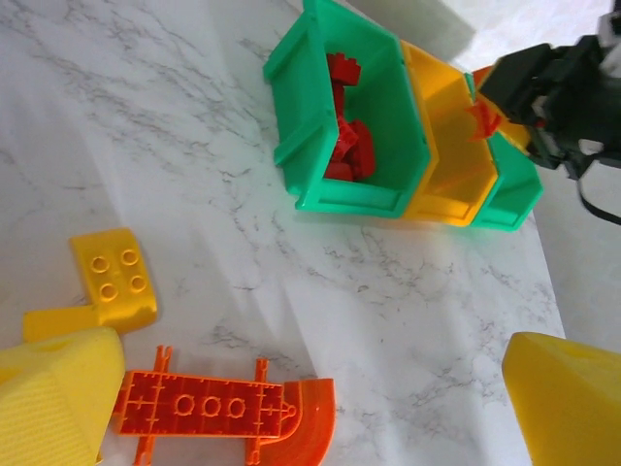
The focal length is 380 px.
> I'm trying to figure out which is closer to the gripper's fingertips, the yellow lego at x=114, y=277 or the orange arch at x=312, y=427. Which is it?
A: the orange arch
B: the yellow lego
B
> To back the gripper away from the long orange lego at x=204, y=403 along the image's horizontal axis, should it move left or right?
A: left
B: right
B
> If someone slid the long orange lego at x=204, y=403 over to the yellow lego at x=114, y=277, would it travel up or down in the frame?
A: up
B: down
A
